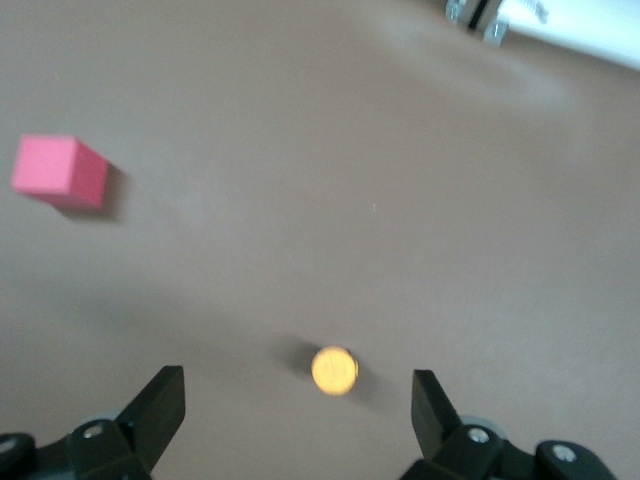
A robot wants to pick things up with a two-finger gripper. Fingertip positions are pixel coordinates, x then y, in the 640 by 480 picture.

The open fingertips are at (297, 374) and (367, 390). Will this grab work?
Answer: Yes

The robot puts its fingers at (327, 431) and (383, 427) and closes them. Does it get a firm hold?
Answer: No

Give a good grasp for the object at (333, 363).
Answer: [[304, 366], [365, 367]]

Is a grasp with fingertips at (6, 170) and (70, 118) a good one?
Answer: No

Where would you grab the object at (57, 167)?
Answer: [[31, 200], [95, 145]]

